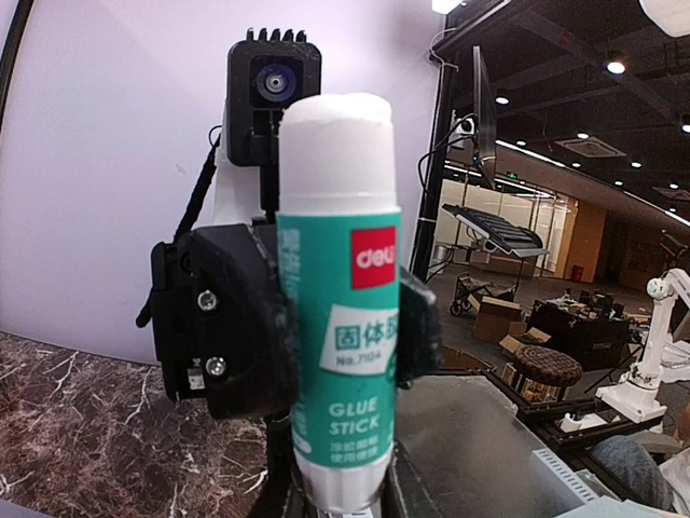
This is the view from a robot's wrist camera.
need width of the white cap seen at 336,137
0.8 inches
Quick check: how far is the white cap seen at 336,137 from the glue stick seen at 339,216?
0.5 inches
Can you tell how far the white cap seen at 336,137 is from the camera?
2.3 inches
